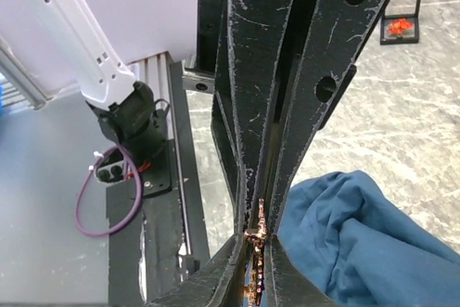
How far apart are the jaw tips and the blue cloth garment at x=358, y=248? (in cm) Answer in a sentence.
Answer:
The separation between the fingertips and the blue cloth garment measures 28.1 cm.
